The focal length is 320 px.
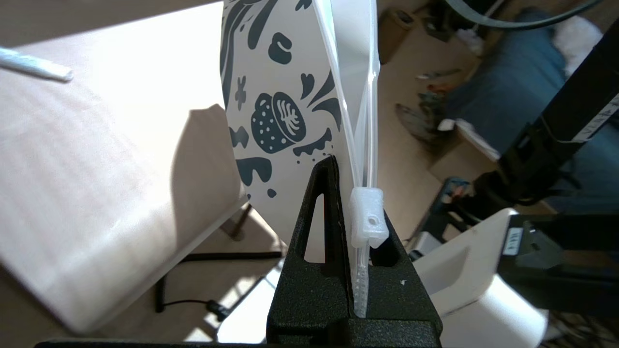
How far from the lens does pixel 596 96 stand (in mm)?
392

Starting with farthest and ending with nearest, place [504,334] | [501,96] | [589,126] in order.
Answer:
[501,96] → [589,126] → [504,334]

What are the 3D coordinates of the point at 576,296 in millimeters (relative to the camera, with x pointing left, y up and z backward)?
(-207, -91, -240)

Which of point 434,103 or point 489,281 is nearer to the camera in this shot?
point 489,281

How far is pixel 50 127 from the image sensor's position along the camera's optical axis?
0.765 ft

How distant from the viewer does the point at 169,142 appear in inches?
10.46

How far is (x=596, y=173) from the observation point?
3.678 feet

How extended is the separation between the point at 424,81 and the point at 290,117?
2.233 meters

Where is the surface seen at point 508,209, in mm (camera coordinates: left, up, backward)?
(-220, -34, -344)

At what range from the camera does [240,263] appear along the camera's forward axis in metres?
1.001

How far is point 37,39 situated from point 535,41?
182.2 centimetres

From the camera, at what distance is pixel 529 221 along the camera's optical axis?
314 millimetres

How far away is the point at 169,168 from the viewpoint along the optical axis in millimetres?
254

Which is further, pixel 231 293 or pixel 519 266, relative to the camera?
pixel 231 293

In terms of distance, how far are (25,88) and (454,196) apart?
2.277ft

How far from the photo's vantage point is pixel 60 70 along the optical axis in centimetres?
25.4

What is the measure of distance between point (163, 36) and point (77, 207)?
0.204 meters

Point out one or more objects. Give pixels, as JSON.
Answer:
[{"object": "slider", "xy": [369, 219]}]
